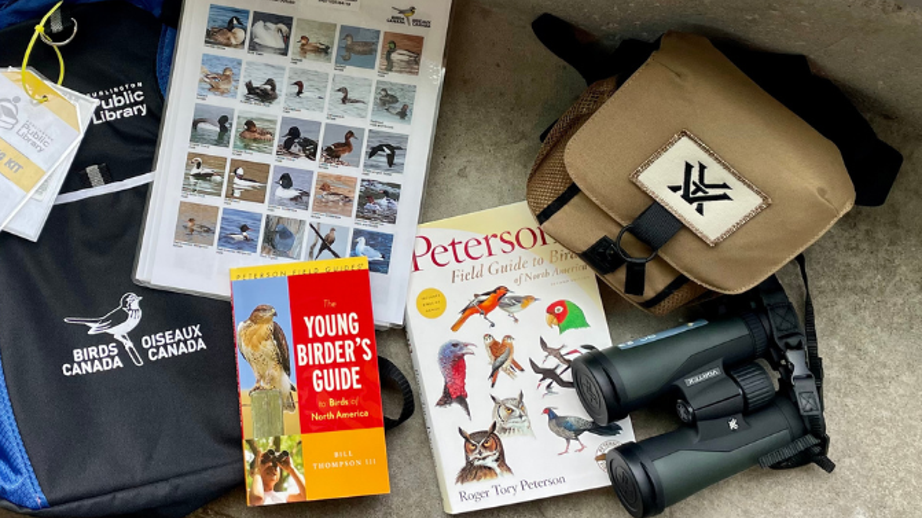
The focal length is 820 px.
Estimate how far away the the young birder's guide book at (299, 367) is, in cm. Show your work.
Endpoints: (296, 262), (318, 500)
Actual span ≈ 27.9 cm
Apparent span = √((318 - 296)² + (500 - 262)²) = 239 px
Depth = focal length · actual span / apparent span = 820 · 27.9 / 239 = 95.7 cm
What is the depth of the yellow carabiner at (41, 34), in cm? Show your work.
Endpoints: (61, 0), (39, 103)
Actual span ≈ 12.1 cm
Apparent span = √((61 - 39)² + (103 - 0)²) = 105 px
Depth = focal length · actual span / apparent span = 820 · 12.1 / 105 = 94.5 cm
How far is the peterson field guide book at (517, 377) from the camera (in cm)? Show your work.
Endpoints: (485, 209), (548, 497)
Actual span ≈ 35.5 cm
Apparent span = √((548 - 485)² + (497 - 209)²) = 295 px
Depth = focal length · actual span / apparent span = 820 · 35.5 / 295 = 98.7 cm
